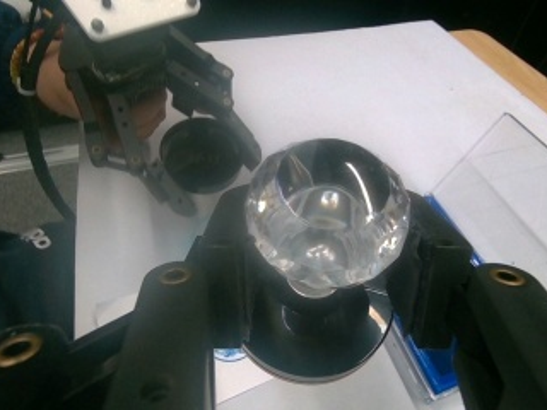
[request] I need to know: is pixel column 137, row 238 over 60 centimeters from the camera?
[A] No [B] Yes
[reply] [A]
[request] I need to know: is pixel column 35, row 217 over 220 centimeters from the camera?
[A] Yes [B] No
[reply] [B]
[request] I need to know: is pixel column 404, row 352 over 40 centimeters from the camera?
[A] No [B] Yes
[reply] [A]
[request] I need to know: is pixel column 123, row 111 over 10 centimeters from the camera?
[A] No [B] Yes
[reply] [B]
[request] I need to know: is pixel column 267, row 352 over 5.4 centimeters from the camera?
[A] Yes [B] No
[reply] [A]
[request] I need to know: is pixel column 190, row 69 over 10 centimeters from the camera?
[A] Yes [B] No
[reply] [A]
